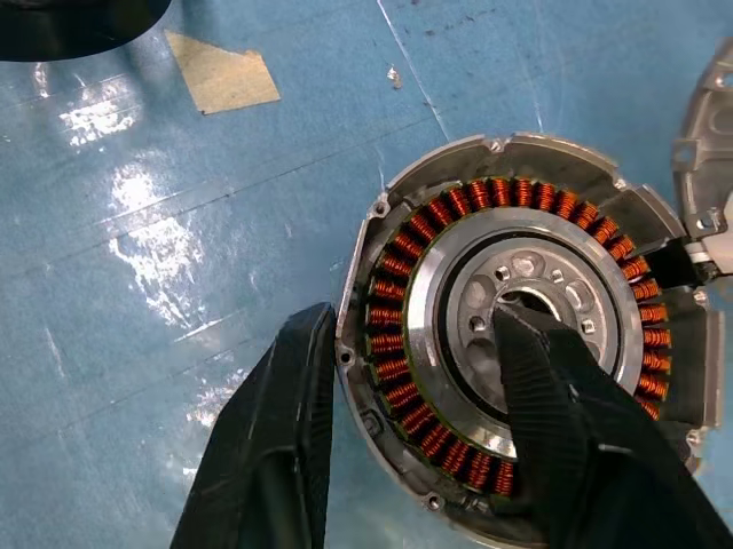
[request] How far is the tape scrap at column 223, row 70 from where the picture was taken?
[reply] 5.4 in
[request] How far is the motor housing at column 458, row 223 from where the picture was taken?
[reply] 4.1 in
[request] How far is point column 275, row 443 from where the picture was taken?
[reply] 2.3 in
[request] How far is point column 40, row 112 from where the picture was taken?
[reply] 5.0 in
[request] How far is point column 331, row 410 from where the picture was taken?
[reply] 3.3 in
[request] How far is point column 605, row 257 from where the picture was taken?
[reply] 4.2 in
